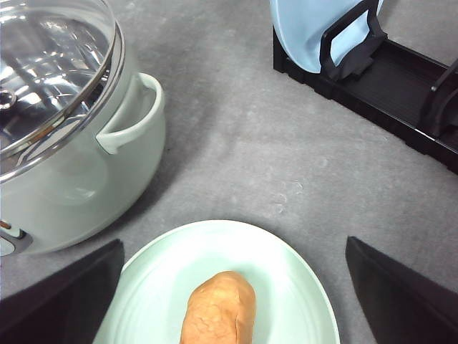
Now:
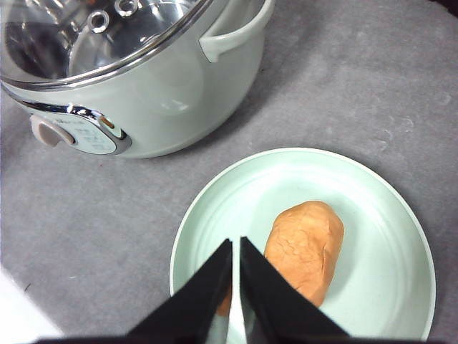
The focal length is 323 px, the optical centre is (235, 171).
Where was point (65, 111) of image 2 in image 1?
out of view
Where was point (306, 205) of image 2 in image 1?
[217, 277]
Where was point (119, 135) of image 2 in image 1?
[17, 235]
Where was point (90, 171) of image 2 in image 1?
out of view
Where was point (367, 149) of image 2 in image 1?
[268, 213]
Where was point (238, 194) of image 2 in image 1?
[154, 275]
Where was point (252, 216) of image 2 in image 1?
[169, 296]
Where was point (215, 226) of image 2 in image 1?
[132, 313]
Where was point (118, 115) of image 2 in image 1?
[15, 215]
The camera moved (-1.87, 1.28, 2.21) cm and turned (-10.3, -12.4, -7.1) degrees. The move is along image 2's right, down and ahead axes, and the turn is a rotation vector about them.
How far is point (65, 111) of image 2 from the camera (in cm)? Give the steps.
In image 1: out of view, so can't triangulate
Depth by eye ≈ 24.8 cm
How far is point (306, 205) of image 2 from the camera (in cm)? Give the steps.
In image 1: (217, 277)
Lens distortion: small
With the camera's turn undone = (217, 277) rotated by (10.3, 12.4, 7.1) degrees = (278, 217)
Shift in x = 278 - 306 = -28 px
Pixels from centre = 278 - 235 = 43 px
Depth = (focal length × move right - pixels from centre × move ahead) / shift = (323 × (-1.87) - 43 × 2.21) / (-28) = (-604.01 - 95.03) / (-28) = -699.04 / (-28) = 25.0 cm
